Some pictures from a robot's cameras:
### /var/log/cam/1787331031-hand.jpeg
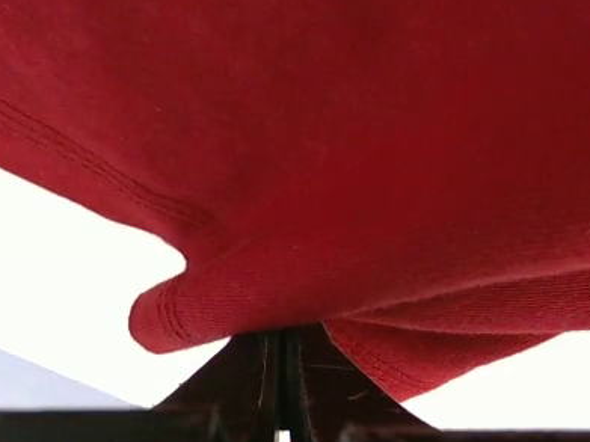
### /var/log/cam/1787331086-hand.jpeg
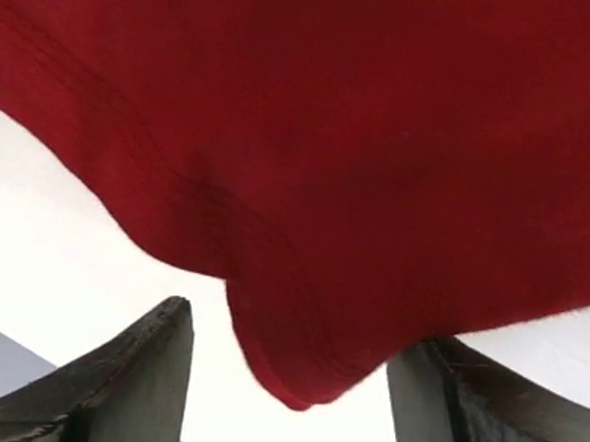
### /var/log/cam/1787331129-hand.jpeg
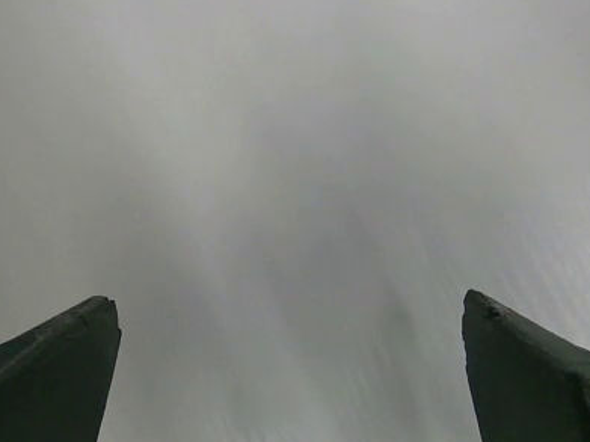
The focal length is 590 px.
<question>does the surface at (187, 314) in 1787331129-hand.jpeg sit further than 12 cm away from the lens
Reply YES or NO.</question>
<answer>YES</answer>
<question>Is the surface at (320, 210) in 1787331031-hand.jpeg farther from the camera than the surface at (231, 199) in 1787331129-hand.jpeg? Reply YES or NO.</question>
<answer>NO</answer>
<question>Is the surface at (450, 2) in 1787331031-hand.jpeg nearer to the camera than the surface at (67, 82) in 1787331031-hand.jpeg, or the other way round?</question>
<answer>surface at (450, 2) in 1787331031-hand.jpeg</answer>
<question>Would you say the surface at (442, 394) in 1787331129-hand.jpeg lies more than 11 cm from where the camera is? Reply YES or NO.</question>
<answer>YES</answer>
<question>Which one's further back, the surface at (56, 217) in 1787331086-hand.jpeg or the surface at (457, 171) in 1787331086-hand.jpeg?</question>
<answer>surface at (56, 217) in 1787331086-hand.jpeg</answer>
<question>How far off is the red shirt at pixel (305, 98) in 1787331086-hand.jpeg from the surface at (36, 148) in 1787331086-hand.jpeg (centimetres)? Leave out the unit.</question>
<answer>9.2</answer>
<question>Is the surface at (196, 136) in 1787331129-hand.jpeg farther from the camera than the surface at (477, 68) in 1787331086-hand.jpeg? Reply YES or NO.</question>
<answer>YES</answer>
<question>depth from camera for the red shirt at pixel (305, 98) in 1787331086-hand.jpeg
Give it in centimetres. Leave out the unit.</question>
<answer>10.4</answer>
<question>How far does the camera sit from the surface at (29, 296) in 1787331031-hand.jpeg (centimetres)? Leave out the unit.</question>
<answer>21.2</answer>
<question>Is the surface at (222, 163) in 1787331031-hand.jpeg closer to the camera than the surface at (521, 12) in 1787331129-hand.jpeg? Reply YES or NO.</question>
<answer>YES</answer>
